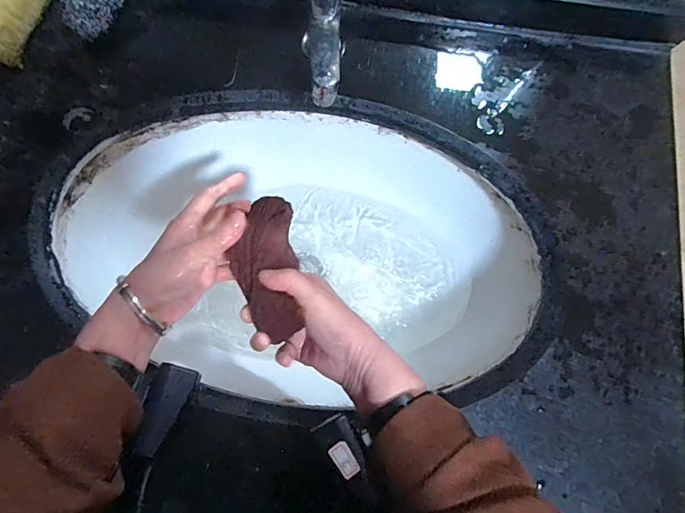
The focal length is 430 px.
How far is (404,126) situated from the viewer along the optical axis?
0.48 metres

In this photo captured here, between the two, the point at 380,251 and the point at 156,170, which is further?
the point at 380,251

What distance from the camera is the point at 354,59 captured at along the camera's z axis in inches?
18.27

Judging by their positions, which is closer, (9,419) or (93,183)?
(9,419)

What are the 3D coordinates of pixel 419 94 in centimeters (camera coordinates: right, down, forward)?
(8.1, -17.5, 47.3)

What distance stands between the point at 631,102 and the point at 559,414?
334mm

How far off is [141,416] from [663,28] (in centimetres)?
62.8

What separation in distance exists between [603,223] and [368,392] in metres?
0.31

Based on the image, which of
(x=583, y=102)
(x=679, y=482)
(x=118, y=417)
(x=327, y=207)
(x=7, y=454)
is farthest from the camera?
(x=327, y=207)

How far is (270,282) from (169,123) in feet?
0.81

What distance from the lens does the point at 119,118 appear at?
44.7cm

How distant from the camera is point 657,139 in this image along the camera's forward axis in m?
0.48

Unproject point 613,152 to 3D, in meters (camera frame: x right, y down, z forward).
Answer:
(0.281, -0.109, 0.475)

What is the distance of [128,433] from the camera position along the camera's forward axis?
30.5 centimetres

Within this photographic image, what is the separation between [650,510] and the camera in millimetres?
408

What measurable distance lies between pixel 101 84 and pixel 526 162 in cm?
45.7

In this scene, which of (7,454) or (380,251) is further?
(380,251)

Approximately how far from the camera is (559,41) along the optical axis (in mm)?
486

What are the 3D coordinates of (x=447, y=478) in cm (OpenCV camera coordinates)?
(6.7, 14.3, 28.5)

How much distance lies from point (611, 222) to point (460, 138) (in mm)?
173

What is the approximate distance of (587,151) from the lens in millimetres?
473

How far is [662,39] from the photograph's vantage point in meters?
0.49

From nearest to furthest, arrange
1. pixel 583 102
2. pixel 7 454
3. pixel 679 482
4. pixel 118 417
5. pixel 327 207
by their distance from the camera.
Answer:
pixel 7 454 → pixel 118 417 → pixel 679 482 → pixel 583 102 → pixel 327 207
